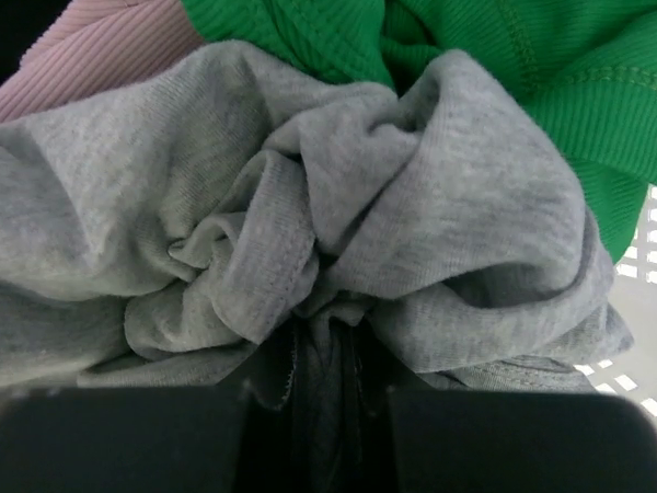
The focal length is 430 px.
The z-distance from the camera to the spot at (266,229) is 0.097 m.
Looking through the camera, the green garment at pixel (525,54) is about 0.141 m away.
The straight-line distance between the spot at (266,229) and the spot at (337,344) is 0.034 m.
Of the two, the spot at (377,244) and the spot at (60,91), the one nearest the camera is the spot at (377,244).
